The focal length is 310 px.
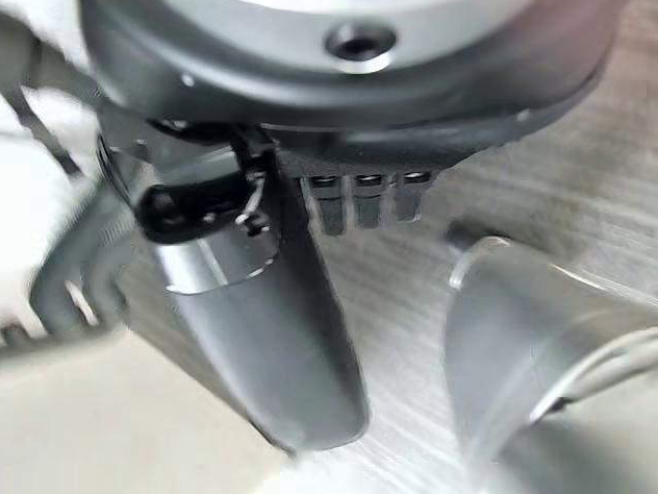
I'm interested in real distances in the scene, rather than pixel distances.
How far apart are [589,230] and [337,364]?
1.887ft

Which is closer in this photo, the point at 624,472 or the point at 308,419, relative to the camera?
the point at 308,419

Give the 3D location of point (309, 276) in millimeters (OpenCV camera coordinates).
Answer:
(-5, 8, 84)

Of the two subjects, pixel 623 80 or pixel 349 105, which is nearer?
pixel 349 105

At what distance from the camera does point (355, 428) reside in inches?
4.35

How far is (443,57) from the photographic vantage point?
0.160 feet

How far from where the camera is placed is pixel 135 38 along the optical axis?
0.046m

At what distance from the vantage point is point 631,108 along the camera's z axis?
0.461 m

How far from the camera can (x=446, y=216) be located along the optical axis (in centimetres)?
57.8

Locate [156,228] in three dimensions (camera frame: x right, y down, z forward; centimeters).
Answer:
(-3.8, -0.4, 6.9)

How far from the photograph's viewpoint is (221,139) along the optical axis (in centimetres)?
6.5

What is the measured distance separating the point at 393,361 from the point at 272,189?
650 mm

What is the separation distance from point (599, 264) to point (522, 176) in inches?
7.21

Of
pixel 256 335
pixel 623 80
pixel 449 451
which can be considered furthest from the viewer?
pixel 449 451

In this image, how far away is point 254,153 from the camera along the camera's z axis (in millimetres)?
70

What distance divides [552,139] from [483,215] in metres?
0.151

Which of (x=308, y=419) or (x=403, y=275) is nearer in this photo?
(x=308, y=419)

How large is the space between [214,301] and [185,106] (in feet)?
0.135

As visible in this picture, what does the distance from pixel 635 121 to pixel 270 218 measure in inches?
24.86

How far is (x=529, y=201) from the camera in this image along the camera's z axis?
1.719ft

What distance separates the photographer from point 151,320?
0.935 metres

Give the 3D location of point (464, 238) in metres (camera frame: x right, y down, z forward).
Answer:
(0.247, -0.016, 0.569)

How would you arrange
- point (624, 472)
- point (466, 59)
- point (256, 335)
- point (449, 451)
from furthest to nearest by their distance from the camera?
point (449, 451), point (624, 472), point (256, 335), point (466, 59)
